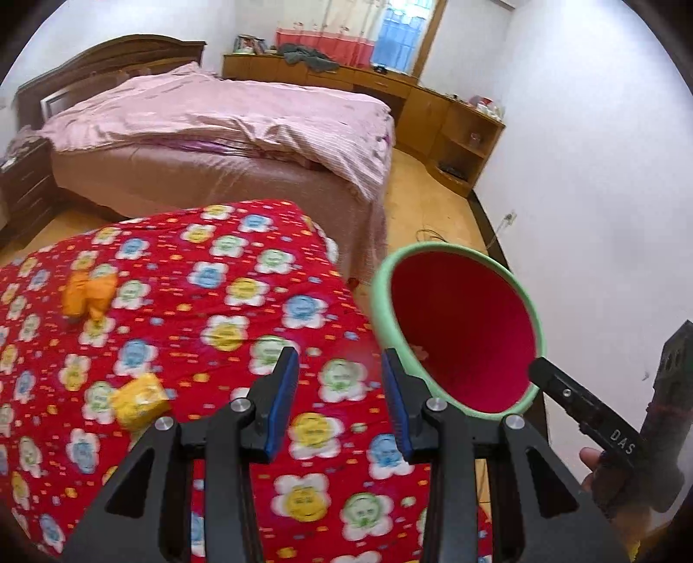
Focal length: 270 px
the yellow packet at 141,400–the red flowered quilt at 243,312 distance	0.120 meters
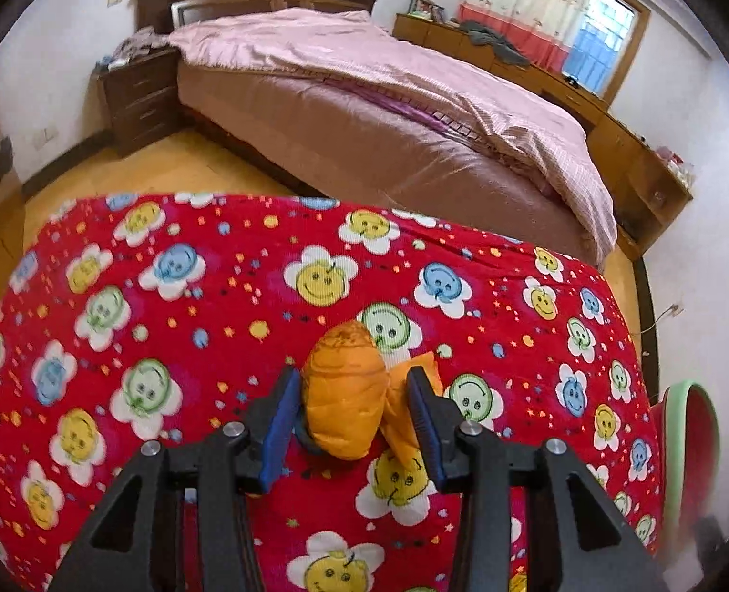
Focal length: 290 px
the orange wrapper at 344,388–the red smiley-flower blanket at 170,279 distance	0.115 meters
